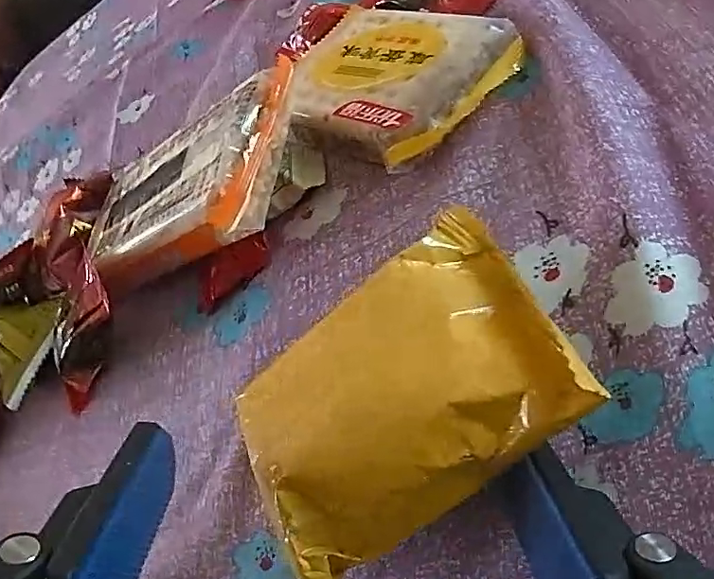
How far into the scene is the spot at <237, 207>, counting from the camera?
16.9 cm
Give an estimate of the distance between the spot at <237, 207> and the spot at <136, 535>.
10.5 cm
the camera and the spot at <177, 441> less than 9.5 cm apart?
No
